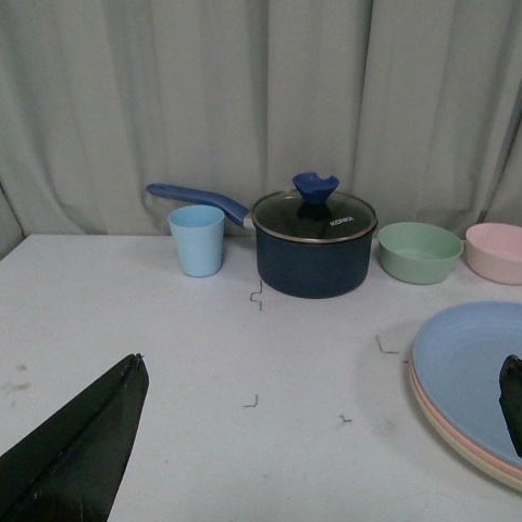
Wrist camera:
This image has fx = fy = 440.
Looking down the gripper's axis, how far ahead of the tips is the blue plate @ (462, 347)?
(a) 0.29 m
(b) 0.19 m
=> a
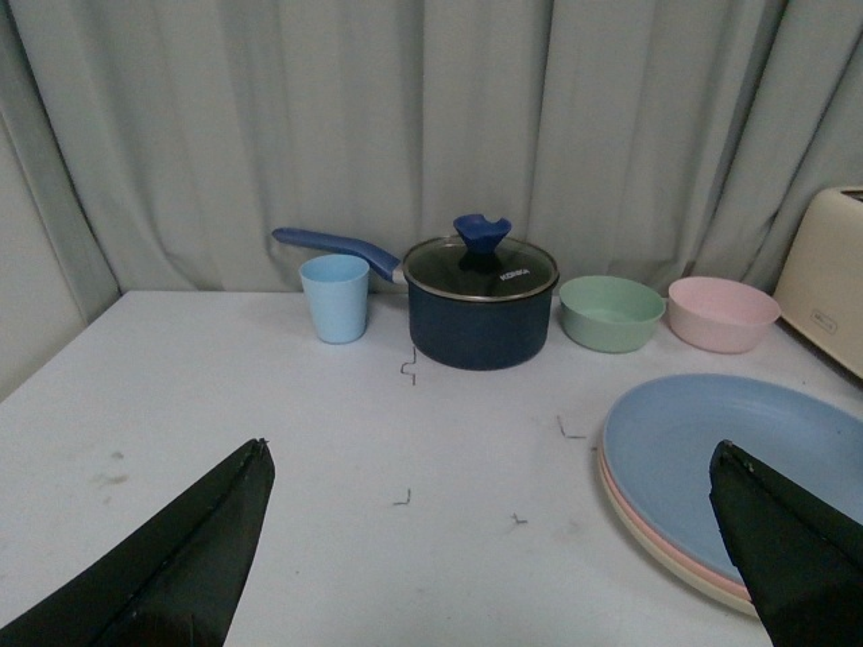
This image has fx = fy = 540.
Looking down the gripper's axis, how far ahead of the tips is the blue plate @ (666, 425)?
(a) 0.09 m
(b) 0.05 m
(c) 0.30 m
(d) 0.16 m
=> c
